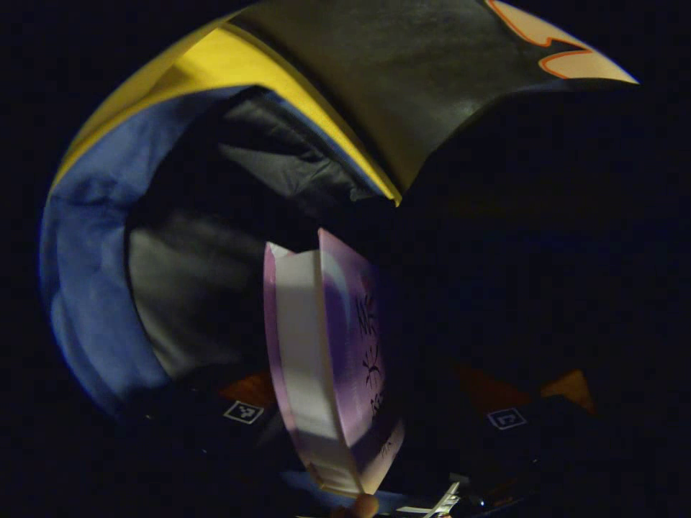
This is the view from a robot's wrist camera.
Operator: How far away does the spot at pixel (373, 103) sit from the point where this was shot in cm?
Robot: 27.3 centimetres
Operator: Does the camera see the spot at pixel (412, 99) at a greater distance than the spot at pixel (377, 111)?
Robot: no
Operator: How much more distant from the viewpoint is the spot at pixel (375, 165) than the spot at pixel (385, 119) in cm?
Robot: 10.2 centimetres
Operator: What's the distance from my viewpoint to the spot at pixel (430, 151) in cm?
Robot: 32.0 centimetres
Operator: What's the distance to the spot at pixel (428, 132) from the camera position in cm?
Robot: 28.6 centimetres
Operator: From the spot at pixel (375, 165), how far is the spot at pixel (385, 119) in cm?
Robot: 11.3 centimetres
